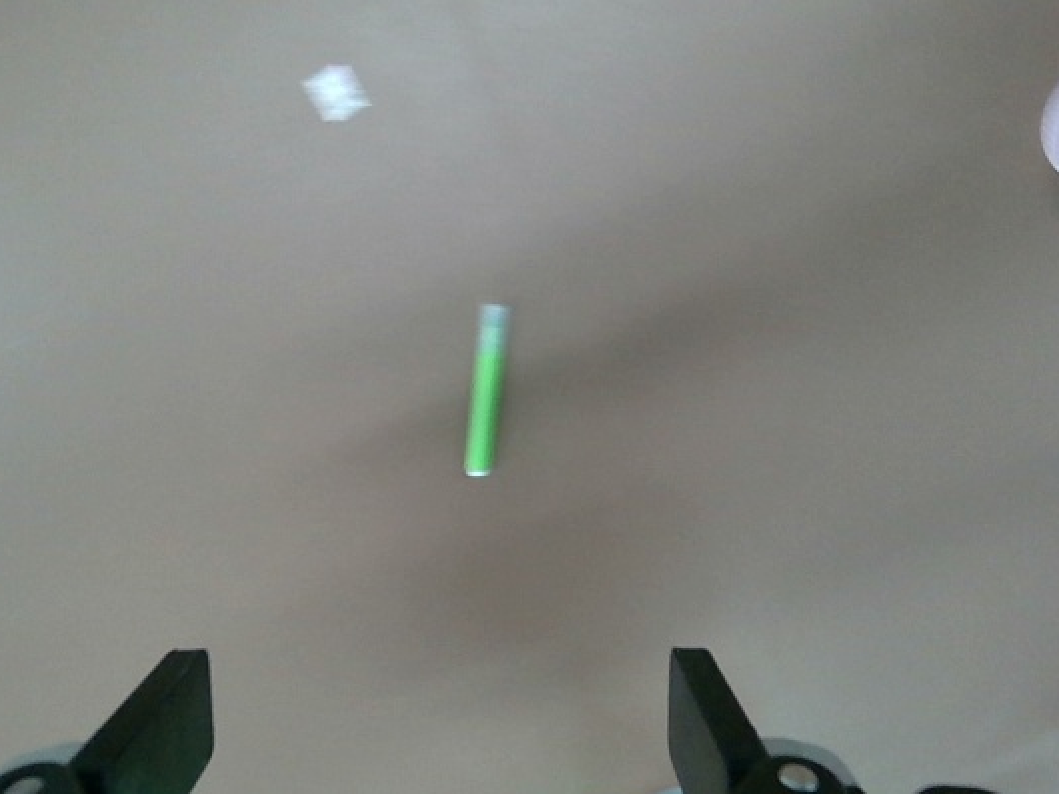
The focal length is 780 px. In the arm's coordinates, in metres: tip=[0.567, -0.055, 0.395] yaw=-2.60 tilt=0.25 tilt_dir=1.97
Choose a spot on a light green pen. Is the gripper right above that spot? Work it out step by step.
Light green pen: pixel (495, 315)
Going straight down, the gripper lands at: (494, 275)
Error right in the image ≈ 0.000 m
Error up in the image ≈ -0.028 m
Image right, in the arm's axes = (cos(yaw), sin(yaw)) = (cos(-2.60), sin(-2.60)) = (-0.857, -0.516)
Image up, in the arm's axes = (-sin(yaw), cos(yaw)) = (0.516, -0.857)
Move = error right × image right + error up × image up = 0.000 × (-0.857, -0.516) + (-0.028) × (0.516, -0.857) = (-0.014, 0.024) m
New position = tip + move = (0.567, -0.055) + (-0.014, 0.024) = (0.553, -0.031) m
Length of the move = √((-0.014)² + 0.024²) = 0.028 m
Lined up (within 0.02 m)? 0.028 ≥ 0.02, so no
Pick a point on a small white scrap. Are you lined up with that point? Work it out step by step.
Small white scrap: pixel (335, 93)
Going straight down, the gripper lands at: (494, 275)
Error right in the image ≈ -0.101 m
Error up in the image ≈ 0.120 m
Image right, in the arm's axes = (cos(yaw), sin(yaw)) = (cos(-2.60), sin(-2.60)) = (-0.857, -0.516)
Image up, in the arm's axes = (-sin(yaw), cos(yaw)) = (0.516, -0.857)
Move = error right × image right + error up × image up = -0.101 × (-0.857, -0.516) + 0.120 × (0.516, -0.857) = (0.148, -0.051) m
New position = tip + move = (0.567, -0.055) + (0.148, -0.051) = (0.715, -0.106) m
Length of the move = √(0.148² + (-0.051)²) = 0.157 m
Lined up (within 0.02 m)? 0.157 ≥ 0.02, so no
